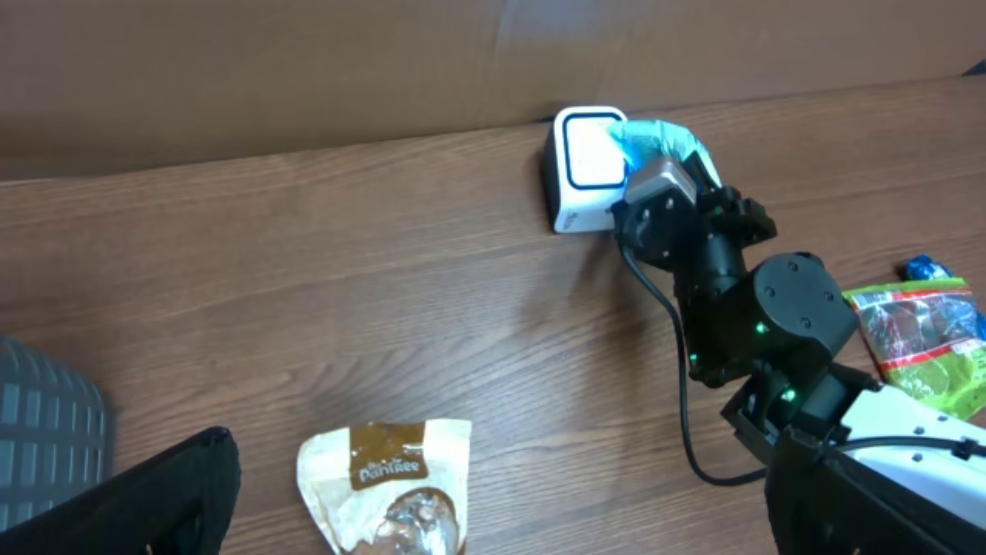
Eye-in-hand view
- After going 30 cm forward, am I still short of the grey bin at 56,417?
= no
- Is the grey bin at 56,417 leftward or rightward of the gripper?
= left
